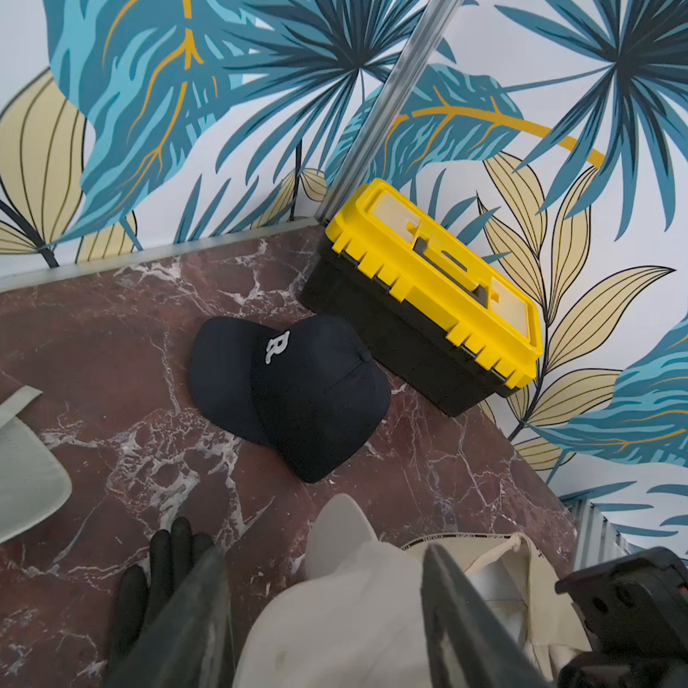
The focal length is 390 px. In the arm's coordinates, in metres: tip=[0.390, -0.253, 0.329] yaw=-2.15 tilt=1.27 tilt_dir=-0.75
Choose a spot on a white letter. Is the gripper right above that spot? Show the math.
White letter: at (276, 346)
Spot straight below the gripper: (128, 677)
Gap right in the picture ~ 0.062 m
Gap up in the picture ~ 0.285 m
Picture right, in the arm's axes = (cos(yaw), sin(yaw)) = (cos(-2.15), sin(-2.15)) = (-0.547, -0.837)
Picture up, in the arm's axes = (-sin(yaw), cos(yaw)) = (0.837, -0.547)
Move = gap right * picture right + gap up * picture up = 0.062 * (-0.547, -0.837) + 0.285 * (0.837, -0.547) = (0.205, -0.208) m
Target = tip + move = (0.390, -0.253) + (0.205, -0.208) = (0.595, -0.461) m
Distance to move = sqrt(0.205**2 + (-0.208)**2) = 0.292 m
Lined up (within 0.02 m)? 0.292 >= 0.02, so no
